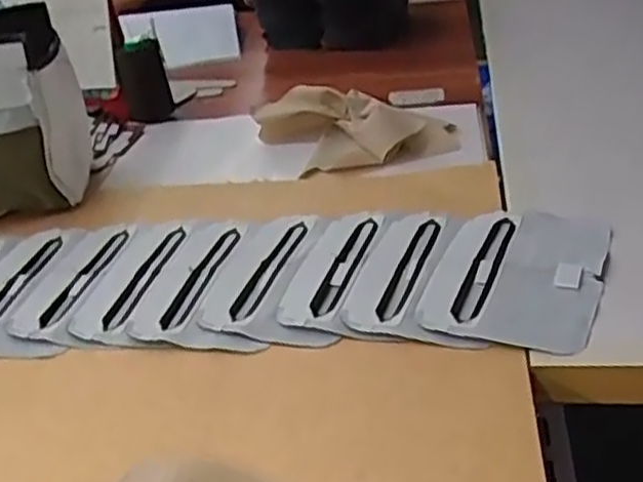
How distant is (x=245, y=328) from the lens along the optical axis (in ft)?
1.974

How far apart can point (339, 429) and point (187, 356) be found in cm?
14.7

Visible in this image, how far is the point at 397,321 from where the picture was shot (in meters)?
0.580

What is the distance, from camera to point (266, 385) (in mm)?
560

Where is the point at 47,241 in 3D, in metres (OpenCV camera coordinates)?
(-0.274, 0.001, 0.755)

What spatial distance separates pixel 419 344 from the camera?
56.5 cm

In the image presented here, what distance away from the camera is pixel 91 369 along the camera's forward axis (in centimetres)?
58.8

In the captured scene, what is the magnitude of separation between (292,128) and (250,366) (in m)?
0.420

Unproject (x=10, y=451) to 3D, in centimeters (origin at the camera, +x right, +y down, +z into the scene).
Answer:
(-21.8, 14.8, 52.8)

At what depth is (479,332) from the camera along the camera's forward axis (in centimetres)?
55.5

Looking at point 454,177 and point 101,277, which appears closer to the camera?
point 101,277

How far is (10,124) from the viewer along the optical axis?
2.475 ft

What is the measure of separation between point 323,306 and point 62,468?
0.229m

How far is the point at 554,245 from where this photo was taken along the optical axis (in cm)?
63.7

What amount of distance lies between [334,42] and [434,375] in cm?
78.4

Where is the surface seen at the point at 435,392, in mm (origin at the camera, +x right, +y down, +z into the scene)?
(81, 107, 532)

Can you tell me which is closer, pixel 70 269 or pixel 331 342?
pixel 331 342

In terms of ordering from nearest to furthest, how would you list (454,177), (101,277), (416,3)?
(101,277) → (454,177) → (416,3)

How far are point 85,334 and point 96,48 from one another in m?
0.480

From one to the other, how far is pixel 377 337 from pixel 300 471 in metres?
0.133

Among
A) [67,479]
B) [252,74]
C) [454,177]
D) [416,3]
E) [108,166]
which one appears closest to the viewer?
[67,479]

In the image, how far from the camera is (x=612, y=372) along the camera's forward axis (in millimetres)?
520

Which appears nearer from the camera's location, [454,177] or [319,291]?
[319,291]
